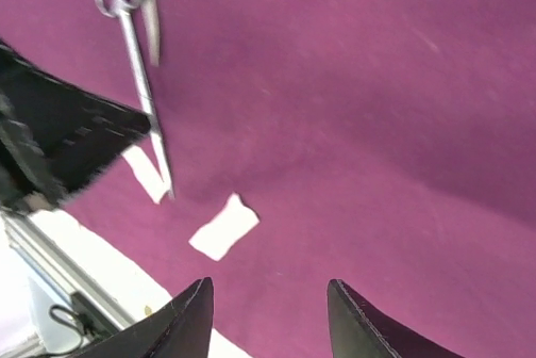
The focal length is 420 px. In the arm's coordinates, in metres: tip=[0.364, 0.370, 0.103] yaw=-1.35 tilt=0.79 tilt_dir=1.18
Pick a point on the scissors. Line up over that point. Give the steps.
Scissors: pixel (119, 9)
Where the gripper would land: (380, 215)
Offset right in the picture ~ -0.192 m
Offset up in the picture ~ 0.096 m
Picture right, in the arm's axes = (cos(yaw), sin(yaw)) = (cos(-1.35), sin(-1.35)) = (0.219, -0.976)
Picture up, in the arm's axes = (-sin(yaw), cos(yaw)) = (0.976, 0.219)
Move = offset right * picture right + offset up * picture up = -0.192 * (0.219, -0.976) + 0.096 * (0.976, 0.219) = (0.052, 0.208) m
Target = tip + move = (0.364, 0.370) + (0.052, 0.208) = (0.416, 0.578) m
Length of the move = sqrt(0.052**2 + 0.208**2) = 0.214 m
Lined up to begin with (within 0.02 m)? 0.214 >= 0.02, so no
